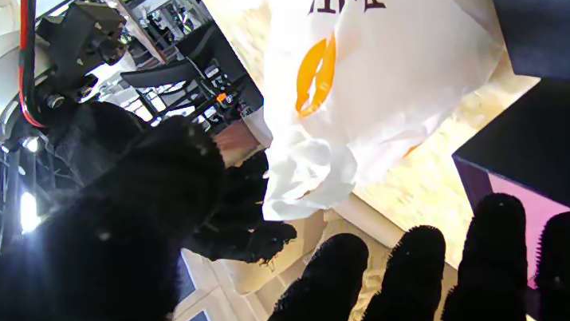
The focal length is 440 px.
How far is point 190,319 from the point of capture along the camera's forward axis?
28.20 inches

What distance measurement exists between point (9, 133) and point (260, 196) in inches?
6.66

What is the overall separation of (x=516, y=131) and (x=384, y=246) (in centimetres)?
48.9

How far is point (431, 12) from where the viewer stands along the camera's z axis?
0.194 metres

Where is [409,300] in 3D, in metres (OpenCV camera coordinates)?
(0.035, 0.039, 0.117)

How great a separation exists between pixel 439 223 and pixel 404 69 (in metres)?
0.352

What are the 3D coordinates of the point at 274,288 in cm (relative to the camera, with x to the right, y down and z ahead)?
(-1.4, 20.0, 68.0)

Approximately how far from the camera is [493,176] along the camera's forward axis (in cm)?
19.3

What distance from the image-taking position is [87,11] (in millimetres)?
284

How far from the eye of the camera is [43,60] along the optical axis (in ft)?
0.978

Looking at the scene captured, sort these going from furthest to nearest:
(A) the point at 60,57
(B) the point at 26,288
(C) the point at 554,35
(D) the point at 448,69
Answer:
(A) the point at 60,57 → (D) the point at 448,69 → (C) the point at 554,35 → (B) the point at 26,288

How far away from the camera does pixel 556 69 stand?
0.598 ft

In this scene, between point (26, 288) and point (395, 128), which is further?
point (395, 128)

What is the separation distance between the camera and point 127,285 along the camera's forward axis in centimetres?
6.3

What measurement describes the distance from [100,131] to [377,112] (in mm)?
185

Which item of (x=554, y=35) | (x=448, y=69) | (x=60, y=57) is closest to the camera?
(x=554, y=35)

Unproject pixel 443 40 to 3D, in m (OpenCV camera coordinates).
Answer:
(0.075, -0.056, 0.199)

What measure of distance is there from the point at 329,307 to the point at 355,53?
109mm

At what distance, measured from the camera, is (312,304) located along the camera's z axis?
4.71 inches

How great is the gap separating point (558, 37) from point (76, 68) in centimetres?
27.9

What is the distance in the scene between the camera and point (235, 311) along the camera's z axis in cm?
68.0

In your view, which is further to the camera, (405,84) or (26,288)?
(405,84)
